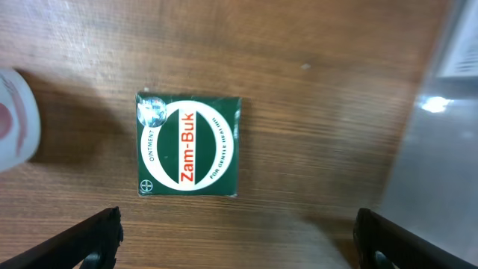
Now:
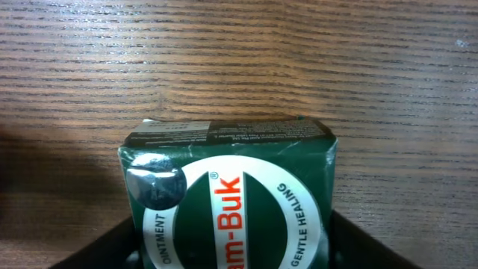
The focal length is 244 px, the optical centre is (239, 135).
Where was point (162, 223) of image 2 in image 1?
[152, 135]
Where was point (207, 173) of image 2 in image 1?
[178, 109]
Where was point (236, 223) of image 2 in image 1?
[190, 138]
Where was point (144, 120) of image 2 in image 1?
[144, 88]
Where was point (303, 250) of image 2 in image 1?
[224, 157]
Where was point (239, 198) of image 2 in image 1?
[192, 124]
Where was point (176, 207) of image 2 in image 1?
[161, 126]
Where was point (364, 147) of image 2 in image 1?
[263, 115]
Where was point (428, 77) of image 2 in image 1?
[292, 81]
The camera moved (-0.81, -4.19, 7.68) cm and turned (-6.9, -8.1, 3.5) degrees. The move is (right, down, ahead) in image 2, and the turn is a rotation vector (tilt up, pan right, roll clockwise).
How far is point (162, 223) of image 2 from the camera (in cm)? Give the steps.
Match in image 1: (152, 135)
Lens distortion: small
Corrected for the turn = (152, 135) rotated by (6.9, 8.1, -3.5) degrees = (188, 110)
Disparity in y = 110 − 223 = -113 px
Pixels from centre = 110 − 135 = -25 px
Depth = (focal length × move down − pixels from centre × move ahead) ÷ disparity = (244 × (-4.19) − (-25) × 7.68) ÷ (-113) = (-1022.36 − (-192)) ÷ (-113) = -830.36 ÷ (-113) = 7.3 cm
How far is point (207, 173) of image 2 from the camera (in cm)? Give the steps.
Match in image 1: (178, 109)
Lens distortion: small
Corrected for the turn = (178, 109) rotated by (6.9, 8.1, -3.5) degrees = (210, 83)
Disparity in y = 83 − 173 = -90 px
Pixels from centre = 83 − 135 = -52 px
Depth = (focal length × move down − pixels from centre × move ahead) ÷ disparity = (244 × (-4.19) − (-52) × 7.68) ÷ (-90) = (-1022.36 − (-399.36)) ÷ (-90) = -623 ÷ (-90) = 6.9 cm
